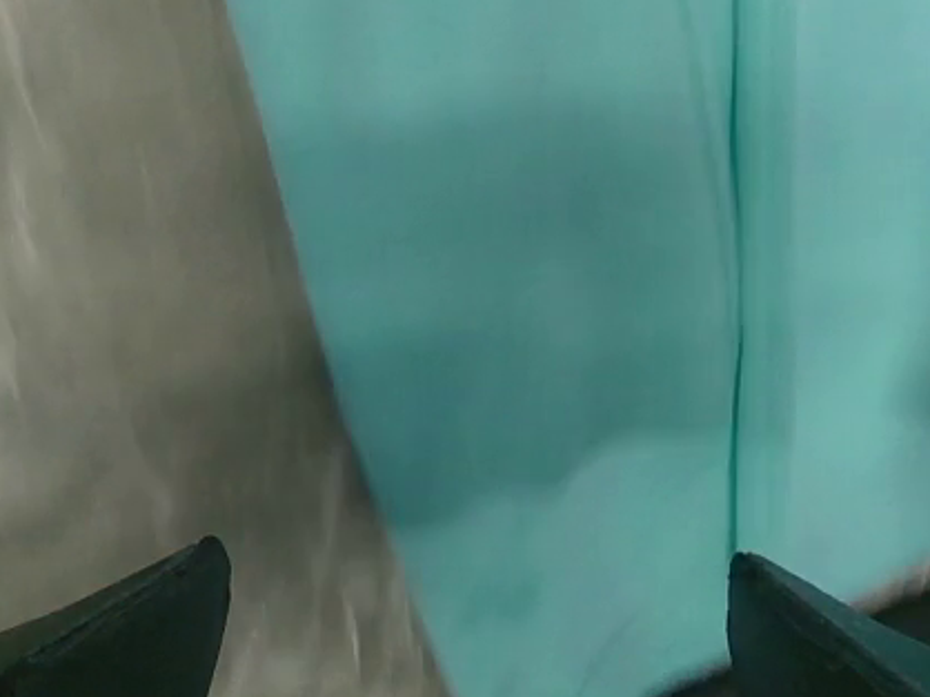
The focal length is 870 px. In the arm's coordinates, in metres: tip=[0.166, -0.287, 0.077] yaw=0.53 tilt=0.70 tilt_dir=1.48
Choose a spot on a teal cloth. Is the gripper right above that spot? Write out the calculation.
Teal cloth: at (677, 219)
Spot straight below the gripper: (367, 462)
Gap right in the image: about 0.079 m
Gap up in the image: about 0.053 m
Image right, in the arm's axes = (cos(yaw), sin(yaw)) = (cos(0.53), sin(0.53)) = (0.863, 0.506)
Image up, in the arm's axes = (-sin(yaw), cos(yaw)) = (-0.506, 0.863)
Move = gap right * image right + gap up * image up = 0.079 * (0.863, 0.506) + 0.053 * (-0.506, 0.863) = (0.041, 0.086) m
New position = tip + move = (0.166, -0.287) + (0.041, 0.086) = (0.207, -0.201) m
Distance to move = sqrt(0.041^2 + 0.086^2) = 0.095 m
Lined up (within 0.02 m)? 0.095 >= 0.02, so no
